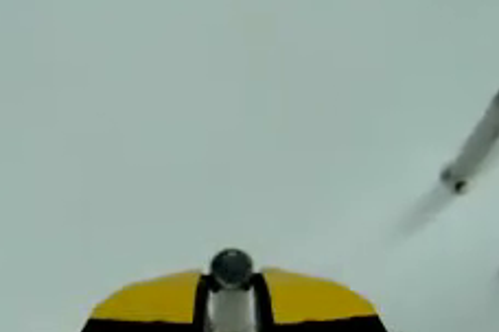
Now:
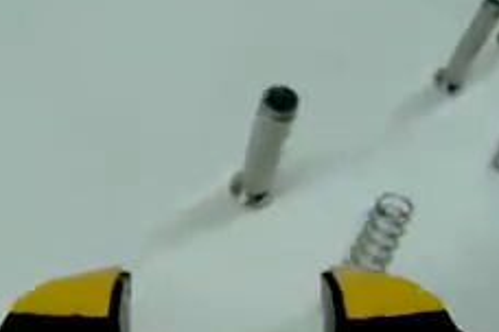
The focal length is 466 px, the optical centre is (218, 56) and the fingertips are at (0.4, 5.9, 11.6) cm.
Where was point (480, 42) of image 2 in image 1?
[493, 136]
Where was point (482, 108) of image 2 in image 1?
[493, 203]
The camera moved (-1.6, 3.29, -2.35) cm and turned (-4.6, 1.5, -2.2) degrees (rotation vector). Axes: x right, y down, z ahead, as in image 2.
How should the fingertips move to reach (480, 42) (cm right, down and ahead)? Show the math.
Same point in image 1: (493, 136)
Lens distortion: too large to triangulate
Depth ~ 20.2 cm
Right of the camera ~ 12.8 cm
Down from the camera ~ -0.7 cm
From the fingertips = (right, down, depth) - fingertips = (12.8, -0.7, 20.2) - (0.4, 5.9, 11.6) = (12.4, -6.6, 8.6) cm
Between the fingers? no
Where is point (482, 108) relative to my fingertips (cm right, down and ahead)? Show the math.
Same point in image 1: (493, 203)
Lens distortion: too large to triangulate
Depth ~ 22.1 cm
Right of the camera ~ 14.2 cm
Down from the camera ~ 2.8 cm
From the fingertips = (right, down, depth) - fingertips = (14.2, 2.8, 22.1) - (0.4, 5.9, 11.6) = (13.8, -3.1, 10.5) cm
Between the fingers? no
